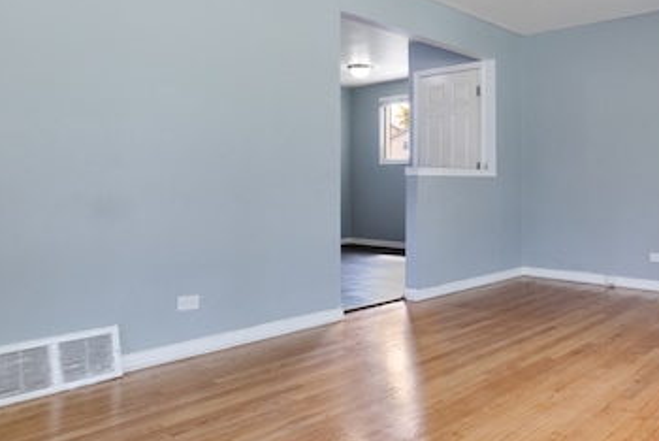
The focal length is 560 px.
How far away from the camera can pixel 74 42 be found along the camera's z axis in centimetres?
296

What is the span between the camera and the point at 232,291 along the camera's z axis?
361 cm

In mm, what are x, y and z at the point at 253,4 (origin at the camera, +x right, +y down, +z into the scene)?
(-469, -1376, 3601)

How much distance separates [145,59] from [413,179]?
94.4 inches

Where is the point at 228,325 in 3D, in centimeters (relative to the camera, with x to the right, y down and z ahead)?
(-59, 63, 361)

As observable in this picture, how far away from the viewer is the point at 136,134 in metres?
3.18

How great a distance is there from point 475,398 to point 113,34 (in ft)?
8.47

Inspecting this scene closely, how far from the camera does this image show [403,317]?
4.24 meters

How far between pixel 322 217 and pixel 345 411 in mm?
1735

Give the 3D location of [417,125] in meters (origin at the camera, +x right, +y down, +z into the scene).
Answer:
(0.98, -1.05, 6.05)

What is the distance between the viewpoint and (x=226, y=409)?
2658mm

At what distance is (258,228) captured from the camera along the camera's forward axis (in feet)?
12.1

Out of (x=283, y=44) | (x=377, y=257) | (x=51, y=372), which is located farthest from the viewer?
(x=377, y=257)

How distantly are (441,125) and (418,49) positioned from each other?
33.7 inches

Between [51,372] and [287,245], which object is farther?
[287,245]

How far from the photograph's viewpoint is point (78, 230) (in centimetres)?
303

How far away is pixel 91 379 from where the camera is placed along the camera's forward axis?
3.06m

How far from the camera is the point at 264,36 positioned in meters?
3.67

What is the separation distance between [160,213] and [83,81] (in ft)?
2.55

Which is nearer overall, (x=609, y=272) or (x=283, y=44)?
(x=283, y=44)

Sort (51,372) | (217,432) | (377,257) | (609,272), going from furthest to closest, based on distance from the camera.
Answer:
1. (377,257)
2. (609,272)
3. (51,372)
4. (217,432)

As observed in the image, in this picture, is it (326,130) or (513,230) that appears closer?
(326,130)

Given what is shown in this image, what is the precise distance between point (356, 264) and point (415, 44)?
112 inches
